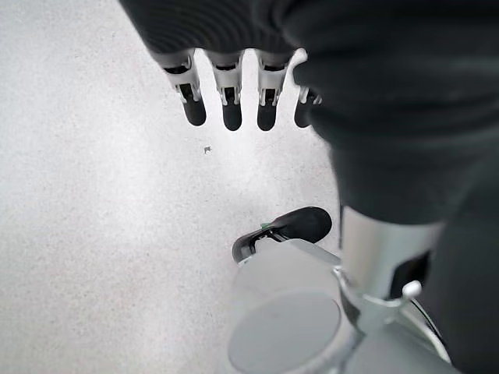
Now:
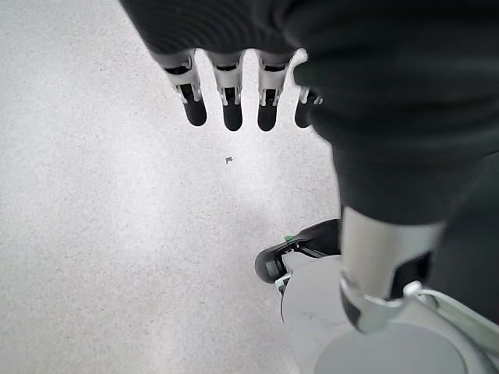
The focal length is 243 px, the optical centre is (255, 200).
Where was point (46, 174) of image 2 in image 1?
[24, 164]
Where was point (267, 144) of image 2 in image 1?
[245, 134]
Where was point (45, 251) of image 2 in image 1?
[26, 239]
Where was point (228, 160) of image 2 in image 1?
[206, 149]
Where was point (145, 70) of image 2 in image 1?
[121, 57]
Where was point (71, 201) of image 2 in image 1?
[50, 190]
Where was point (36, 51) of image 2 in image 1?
[10, 38]
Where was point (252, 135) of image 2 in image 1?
hidden
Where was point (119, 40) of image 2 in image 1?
[94, 26]
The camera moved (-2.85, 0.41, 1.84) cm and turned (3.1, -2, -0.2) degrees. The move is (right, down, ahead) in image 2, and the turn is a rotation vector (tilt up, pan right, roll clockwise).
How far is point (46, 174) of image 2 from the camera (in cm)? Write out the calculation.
Same point in image 1: (24, 164)
Lens distortion: small
With the camera's turn undone = (24, 164) rotated by (-3.1, 2, 0.2) degrees = (41, 177)
Disparity in x = 41 - 46 = -5 px, too small to triangulate
Depth ≈ 49.5 cm
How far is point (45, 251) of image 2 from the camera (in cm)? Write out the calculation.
Same point in image 1: (26, 239)
Lens distortion: small
With the camera's turn undone = (26, 239) rotated by (-3.1, 2, 0.2) degrees = (39, 250)
Disparity in x = 39 - 45 = -6 px, too small to triangulate
Depth ≈ 46.3 cm
